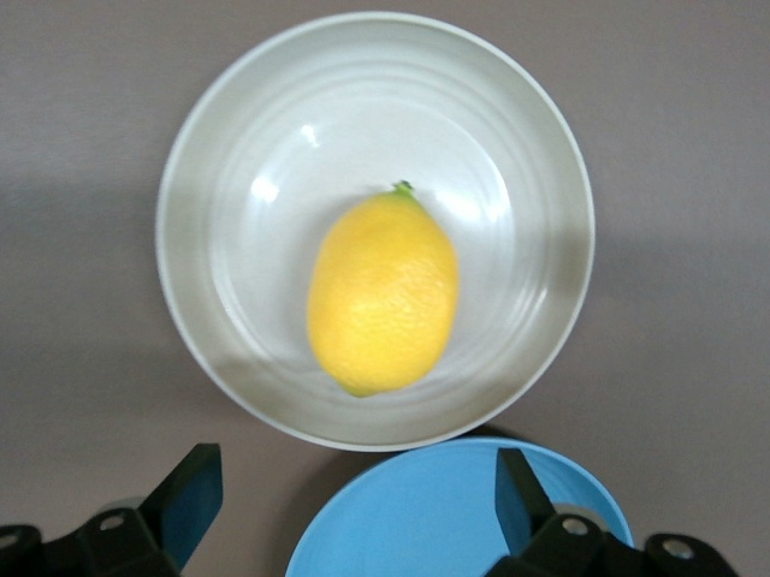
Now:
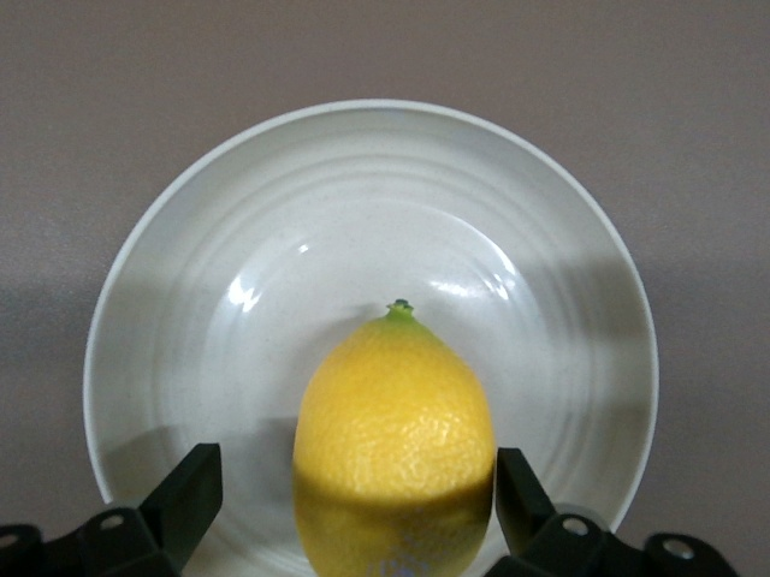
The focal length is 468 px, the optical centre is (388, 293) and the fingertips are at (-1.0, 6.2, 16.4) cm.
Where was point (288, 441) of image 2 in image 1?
[305, 282]
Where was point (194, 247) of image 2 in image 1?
[244, 120]
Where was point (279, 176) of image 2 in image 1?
[318, 69]
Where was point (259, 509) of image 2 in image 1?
[277, 332]
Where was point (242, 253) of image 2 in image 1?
[282, 130]
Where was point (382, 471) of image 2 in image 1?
[375, 290]
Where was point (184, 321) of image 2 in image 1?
[232, 180]
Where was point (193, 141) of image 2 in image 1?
[247, 29]
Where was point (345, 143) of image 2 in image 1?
[374, 48]
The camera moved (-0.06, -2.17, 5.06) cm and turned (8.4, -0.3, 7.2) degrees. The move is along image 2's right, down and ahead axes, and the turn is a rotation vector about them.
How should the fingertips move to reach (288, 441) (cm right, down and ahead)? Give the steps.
In image 1: (305, 282)
Lens distortion: small
Without the rotation = (305, 282) rotated by (-8.4, 0.3, -7.2) degrees = (310, 361)
Disparity in y = 361 - 441 = -80 px
Pixels from centre = 361 - 293 = 68 px
Depth = (focal length * move down - pixels from centre * move ahead) / disparity = (468 * (-2.17) - 68 * 5.06) / (-80) = (-1015.56 - 344.08) / (-80) = -1359.64 / (-80) = 17.0 cm
Right of the camera = (x - centre x) * depth / focal length = (288 - 388) * 17.0 / 468 = -3.6 cm
Down from the camera = (y - centre y) * depth / focal length = (441 - 293) * 17.0 / 468 = 5.4 cm
From the fingertips = (right, down, depth) - fingertips = (-3.6, 5.4, 17.0) - (-1.0, 6.2, 16.4) = (-2.6, -0.8, 0.6) cm
If I closed now, would that point be between the fingertips? maybe
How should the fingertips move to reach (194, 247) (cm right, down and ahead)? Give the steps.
In image 1: (244, 120)
Lens distortion: small
Without the rotation = (244, 120) rotated by (-8.4, 0.3, -7.2) degrees = (237, 213)
Disparity in x = 237 - 194 = 43 px
Pixels from centre = 237 - 388 = -151 px
Depth = (focal length * move right - pixels from centre * move ahead) / disparity = (468 * (-0.06) - (-151) * 5.06) / 43 = (-28.08 - (-764.06)) / 43 = 735.98 / 43 = 17.1 cm
Right of the camera = (x - centre x) * depth / focal length = (194 - 388) * 17.1 / 468 = -7.1 cm
Down from the camera = (y - centre y) * depth / focal length = (247 - 293) * 17.1 / 468 = -1.7 cm
From the fingertips = (right, down, depth) - fingertips = (-7.1, -1.7, 17.1) - (-1.0, 6.2, 16.4) = (-6.1, -7.9, 0.7) cm
If I closed now, would that point be between the fingertips? no
